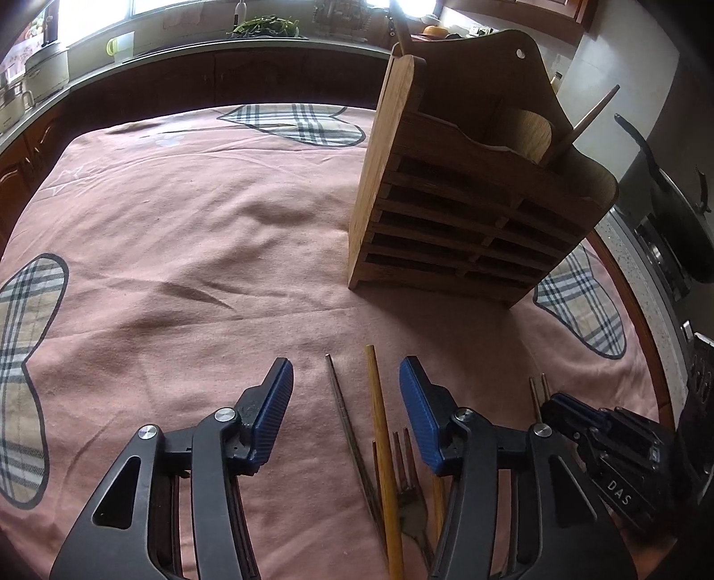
### Is the spot at pixel (530, 259) less than 9 cm away from where the picture was taken? Write 1 for yes and 0 for no.
0

### The spot at pixel (462, 121) — depth? Give it in centimeters. Round it.
Approximately 13 cm.

### The spot at pixel (547, 403) vs the spot at pixel (451, 429): is the first one farther from the camera? Write 1 for yes and 0 for no.
1

### What's the length of the vector from the spot at pixel (530, 259) to the spot at pixel (435, 322)? Give it in centimeters. Round it.
Approximately 8 cm.

### I'd like to know which is nearer the camera: the spot at pixel (435, 322) or the spot at pixel (323, 225).
The spot at pixel (435, 322).

### Estimate the real-world distance between the spot at pixel (462, 121) and the spot at pixel (451, 429). Give it in centimeters. Round it.
Approximately 16 cm.

